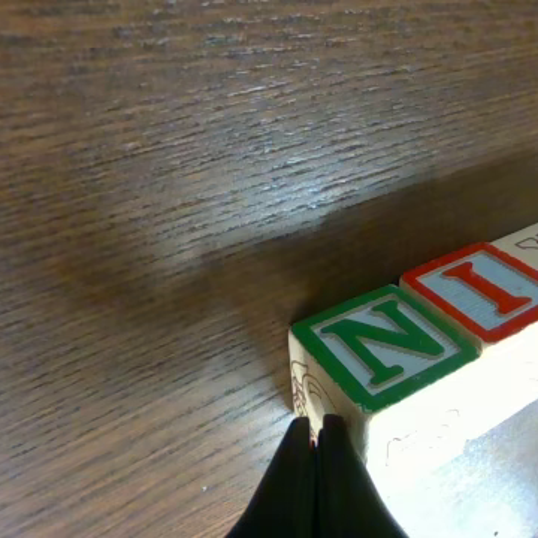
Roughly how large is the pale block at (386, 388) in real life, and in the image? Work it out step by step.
Actual span: about 3.9 cm
Edge pixels: (378, 289), (393, 473)
Span in pixels = sqrt((393 - 378)^2 + (473 - 289)^2) = 185 px
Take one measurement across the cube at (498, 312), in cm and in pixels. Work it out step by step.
Actual span: about 4.0 cm
Edge pixels: (470, 246), (536, 398)
Span in pixels = sqrt((536 - 470)^2 + (398 - 246)^2) = 166 px
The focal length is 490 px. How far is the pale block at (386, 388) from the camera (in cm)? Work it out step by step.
Depth = focal length * actual span / span in pixels = 490 * 3.9 / 185 = 10.3 cm
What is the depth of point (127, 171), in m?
0.073
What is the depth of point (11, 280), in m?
0.072
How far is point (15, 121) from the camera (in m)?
0.063
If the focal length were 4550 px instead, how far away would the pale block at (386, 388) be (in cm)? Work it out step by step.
Depth = focal length * actual span / span in pixels = 4550 * 3.9 / 185 = 95.9 cm
